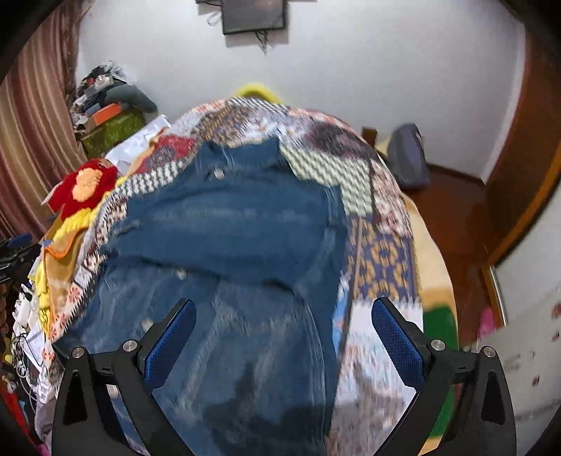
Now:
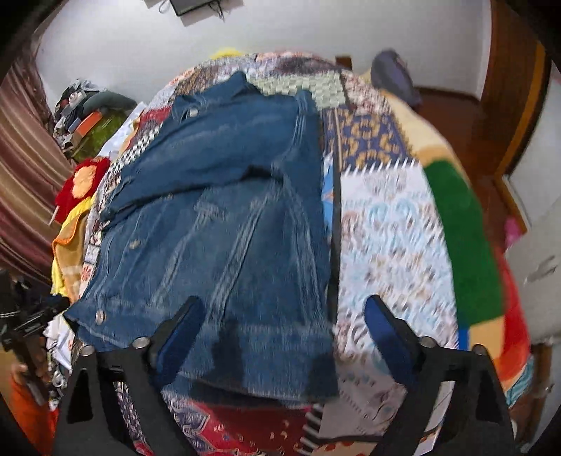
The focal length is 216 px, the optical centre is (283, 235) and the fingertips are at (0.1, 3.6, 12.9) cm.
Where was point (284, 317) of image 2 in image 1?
[296, 436]
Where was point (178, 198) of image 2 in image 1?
[193, 278]
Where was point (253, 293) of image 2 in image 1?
[270, 411]
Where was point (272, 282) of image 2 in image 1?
[286, 403]
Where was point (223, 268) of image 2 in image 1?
[246, 386]
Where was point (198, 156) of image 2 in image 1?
[221, 241]
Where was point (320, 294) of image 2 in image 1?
[325, 424]
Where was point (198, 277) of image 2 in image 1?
[222, 389]
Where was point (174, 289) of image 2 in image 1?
[200, 396]
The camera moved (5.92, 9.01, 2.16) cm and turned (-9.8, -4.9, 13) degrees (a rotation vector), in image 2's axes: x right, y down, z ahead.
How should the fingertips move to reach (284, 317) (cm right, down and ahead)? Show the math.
Same point in image 1: (296, 436)
Lens distortion: too large to triangulate
Depth ≈ 13.5 cm
Right of the camera ≈ 0.0 cm
Down from the camera ≈ 5.4 cm
Offset = (right, down, depth) − fingertips = (0.0, 5.4, 13.5) − (0.1, 3.6, 12.9) = (-0.1, 1.8, 0.6) cm
If I closed now, would that point be between the fingertips? no
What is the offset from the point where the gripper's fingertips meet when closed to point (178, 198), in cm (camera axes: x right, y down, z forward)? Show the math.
Same point in image 1: (193, 278)
Lens distortion: too large to triangulate
Depth ≈ 27.6 cm
Right of the camera ≈ -14.8 cm
Down from the camera ≈ -5.2 cm
Offset = (right, down, depth) − fingertips = (-14.8, -5.2, 27.6) − (0.1, 3.6, 12.9) = (-14.9, -8.8, 14.7) cm
If I closed now, would that point be between the fingertips? no
